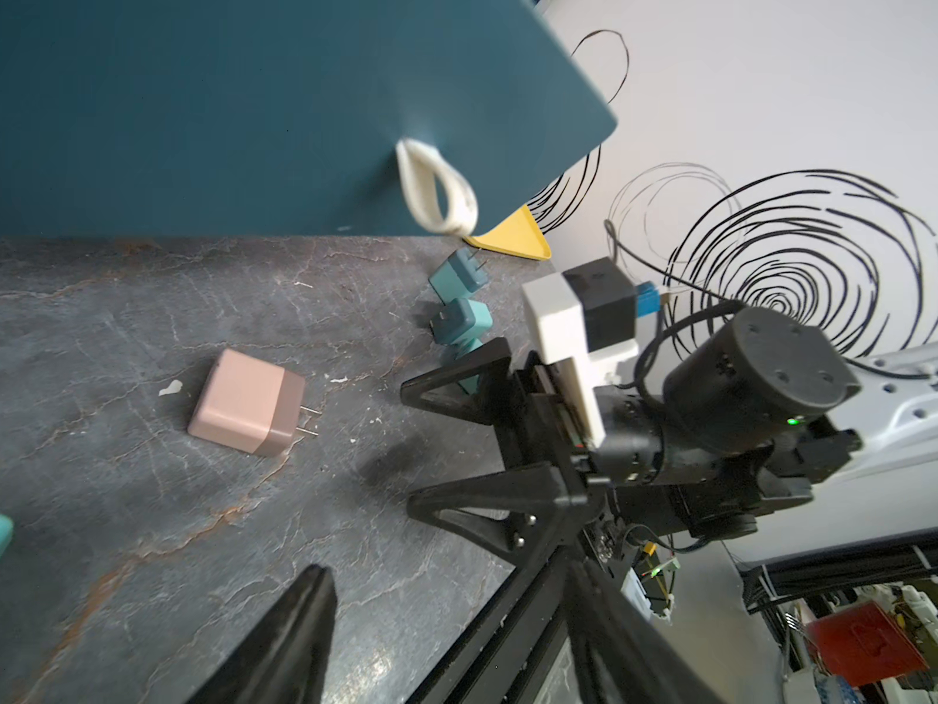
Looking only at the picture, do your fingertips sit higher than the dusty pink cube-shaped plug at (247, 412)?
No.
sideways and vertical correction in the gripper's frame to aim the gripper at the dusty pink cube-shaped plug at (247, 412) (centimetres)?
9.9 centimetres to the left and 2.3 centimetres down.
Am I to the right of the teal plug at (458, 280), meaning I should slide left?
No.
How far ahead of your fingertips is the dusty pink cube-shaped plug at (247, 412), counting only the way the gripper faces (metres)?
Approximately 0.099 metres.
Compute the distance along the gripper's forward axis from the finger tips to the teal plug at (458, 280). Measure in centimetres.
Approximately 32.0 centimetres.
